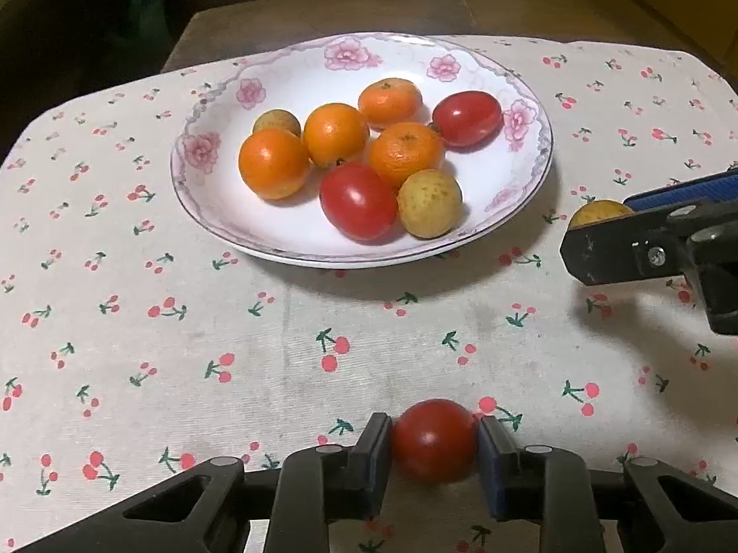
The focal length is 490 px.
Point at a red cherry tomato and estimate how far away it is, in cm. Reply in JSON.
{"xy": [432, 437], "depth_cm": 14.2}
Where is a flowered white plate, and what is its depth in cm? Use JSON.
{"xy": [501, 174], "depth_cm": 23.0}
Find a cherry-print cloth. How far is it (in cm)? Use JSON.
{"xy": [101, 346], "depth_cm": 18.1}
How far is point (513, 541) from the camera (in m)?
0.158
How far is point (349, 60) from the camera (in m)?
0.270
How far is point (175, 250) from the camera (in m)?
0.213
